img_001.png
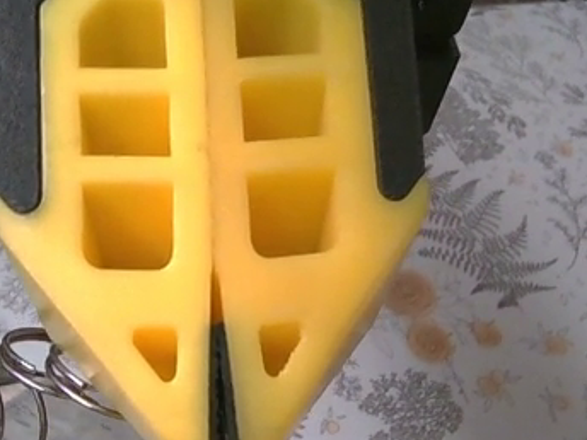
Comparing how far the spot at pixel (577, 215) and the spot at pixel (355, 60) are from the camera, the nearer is the spot at pixel (355, 60).
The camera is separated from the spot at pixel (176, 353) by 8cm.
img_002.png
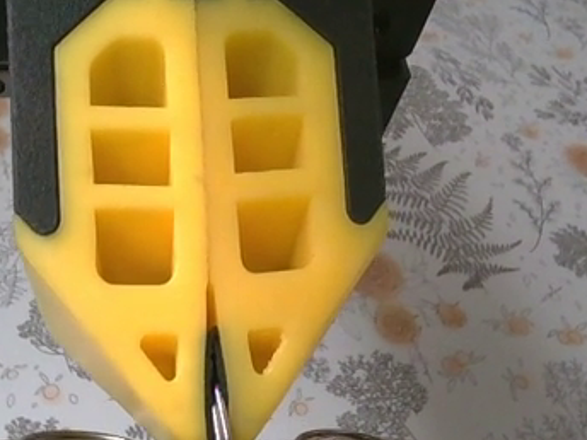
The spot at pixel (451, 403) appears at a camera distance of 40cm.
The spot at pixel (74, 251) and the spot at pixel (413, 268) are 40cm apart.
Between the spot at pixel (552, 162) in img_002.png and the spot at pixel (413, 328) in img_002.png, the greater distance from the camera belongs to the spot at pixel (552, 162) in img_002.png.
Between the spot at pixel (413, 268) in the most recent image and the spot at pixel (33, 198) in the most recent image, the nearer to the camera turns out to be the spot at pixel (33, 198) in the most recent image.
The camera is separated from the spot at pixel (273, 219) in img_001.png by 8cm.
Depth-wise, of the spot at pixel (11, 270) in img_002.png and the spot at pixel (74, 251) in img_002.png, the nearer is the spot at pixel (74, 251) in img_002.png.
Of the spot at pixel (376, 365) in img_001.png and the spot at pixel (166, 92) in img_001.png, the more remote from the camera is the spot at pixel (376, 365) in img_001.png.
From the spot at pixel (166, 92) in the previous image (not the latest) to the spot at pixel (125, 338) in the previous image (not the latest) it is 3cm.
